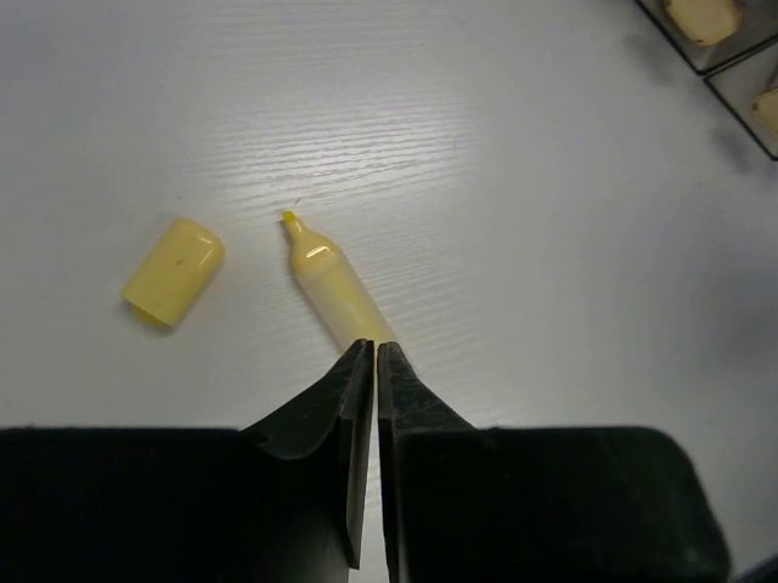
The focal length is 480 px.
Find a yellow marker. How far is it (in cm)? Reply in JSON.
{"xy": [325, 273], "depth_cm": 20.9}
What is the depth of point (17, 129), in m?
0.184
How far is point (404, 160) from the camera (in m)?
0.234
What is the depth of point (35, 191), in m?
0.185
